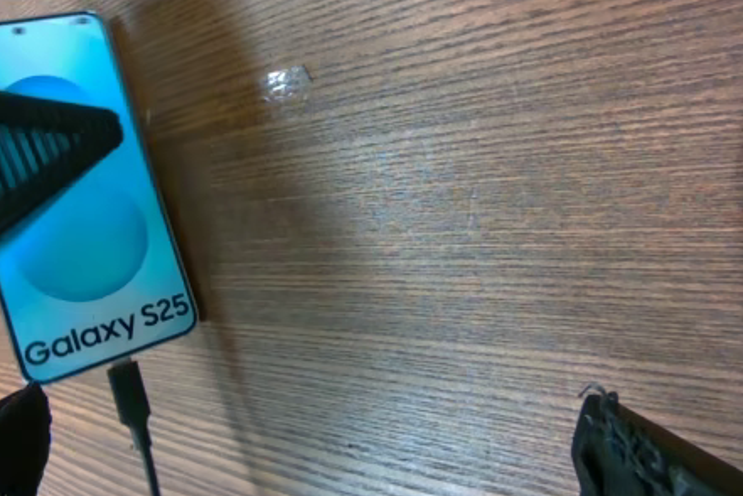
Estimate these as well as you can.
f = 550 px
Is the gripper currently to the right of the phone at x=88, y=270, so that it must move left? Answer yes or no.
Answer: Yes.
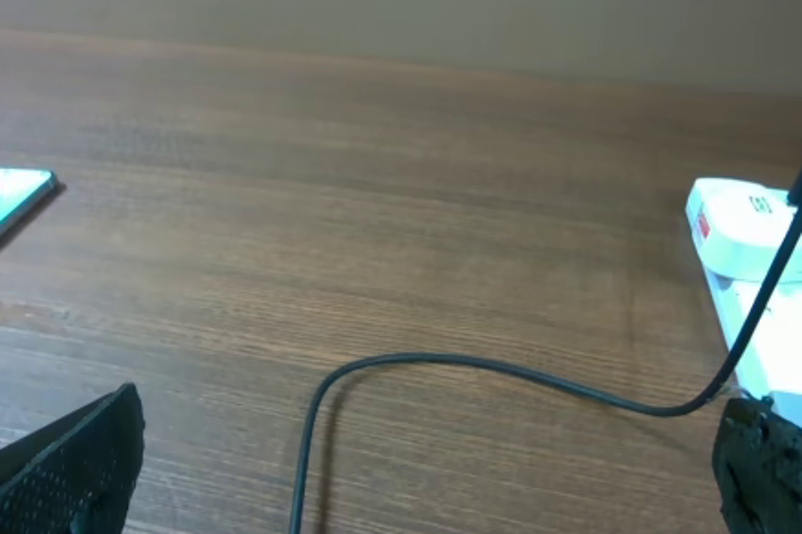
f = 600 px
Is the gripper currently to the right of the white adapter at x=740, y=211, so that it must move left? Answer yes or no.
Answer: No.
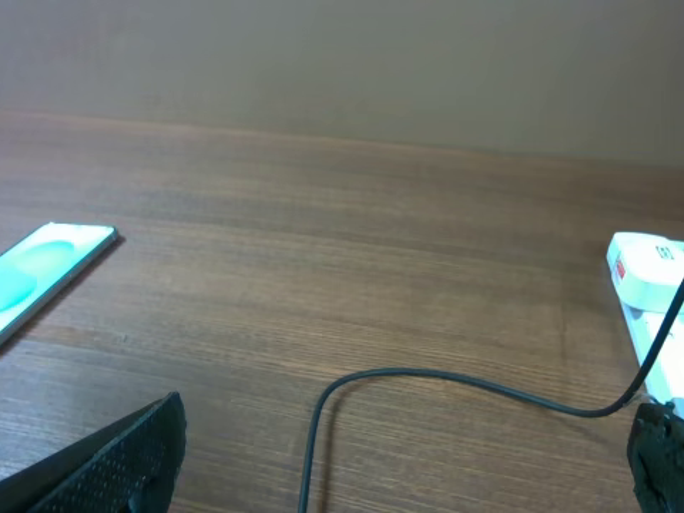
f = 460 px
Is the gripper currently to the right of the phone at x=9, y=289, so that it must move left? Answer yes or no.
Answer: Yes.
